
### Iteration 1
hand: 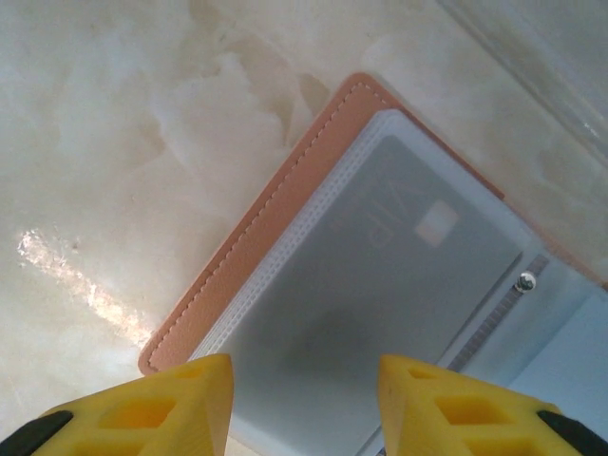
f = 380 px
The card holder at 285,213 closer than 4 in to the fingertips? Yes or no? yes

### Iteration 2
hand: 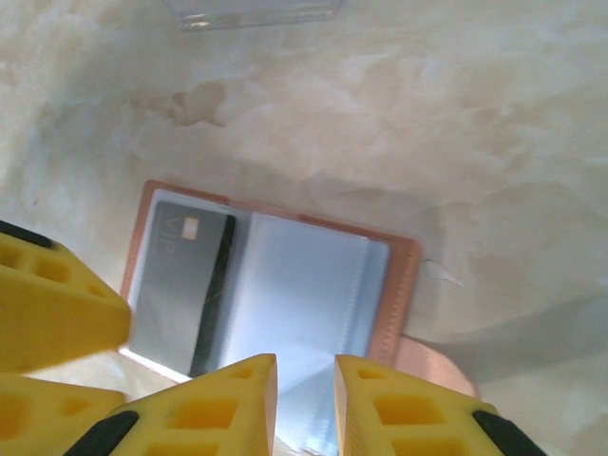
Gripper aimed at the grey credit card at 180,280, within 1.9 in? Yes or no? no
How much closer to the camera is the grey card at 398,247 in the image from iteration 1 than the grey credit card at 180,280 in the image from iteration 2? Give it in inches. 3.9
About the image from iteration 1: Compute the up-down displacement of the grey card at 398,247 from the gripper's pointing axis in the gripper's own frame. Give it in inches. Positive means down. -1.0
